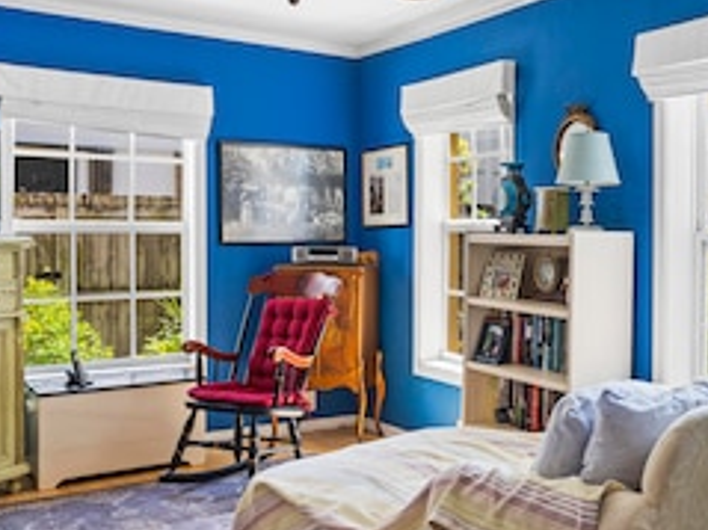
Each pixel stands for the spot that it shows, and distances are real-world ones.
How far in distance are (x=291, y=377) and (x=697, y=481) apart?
308 cm

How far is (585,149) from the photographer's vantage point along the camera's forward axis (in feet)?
12.1

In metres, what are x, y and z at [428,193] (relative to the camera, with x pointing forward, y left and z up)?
(5.62, -0.47, 0.43)

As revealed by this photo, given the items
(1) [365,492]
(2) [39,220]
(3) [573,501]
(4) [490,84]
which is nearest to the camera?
(3) [573,501]

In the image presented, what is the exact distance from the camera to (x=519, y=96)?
183 inches

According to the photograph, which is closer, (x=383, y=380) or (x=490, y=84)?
(x=490, y=84)

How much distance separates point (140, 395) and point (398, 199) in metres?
1.84

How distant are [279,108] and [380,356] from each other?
171 cm

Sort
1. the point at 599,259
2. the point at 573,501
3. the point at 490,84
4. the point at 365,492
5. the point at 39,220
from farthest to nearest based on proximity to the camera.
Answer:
the point at 39,220 > the point at 490,84 > the point at 599,259 > the point at 365,492 > the point at 573,501

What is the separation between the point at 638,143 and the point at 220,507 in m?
2.59

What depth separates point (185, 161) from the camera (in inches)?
235

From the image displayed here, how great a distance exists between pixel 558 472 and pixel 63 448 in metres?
3.37

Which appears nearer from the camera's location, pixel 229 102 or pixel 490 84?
pixel 490 84

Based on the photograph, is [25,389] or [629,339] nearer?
[629,339]

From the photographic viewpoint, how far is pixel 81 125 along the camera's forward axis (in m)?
5.60

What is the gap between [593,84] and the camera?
4100 mm

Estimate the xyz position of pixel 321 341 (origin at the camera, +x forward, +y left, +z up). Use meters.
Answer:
(5.58, 0.15, -0.45)

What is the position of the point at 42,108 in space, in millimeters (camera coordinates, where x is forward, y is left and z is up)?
(5463, 1596, 849)

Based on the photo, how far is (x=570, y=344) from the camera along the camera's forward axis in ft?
12.3

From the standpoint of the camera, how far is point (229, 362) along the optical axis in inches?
225

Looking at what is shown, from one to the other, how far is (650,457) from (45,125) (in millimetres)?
4324

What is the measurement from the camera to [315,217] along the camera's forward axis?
6.23 meters

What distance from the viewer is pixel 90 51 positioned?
5609 mm
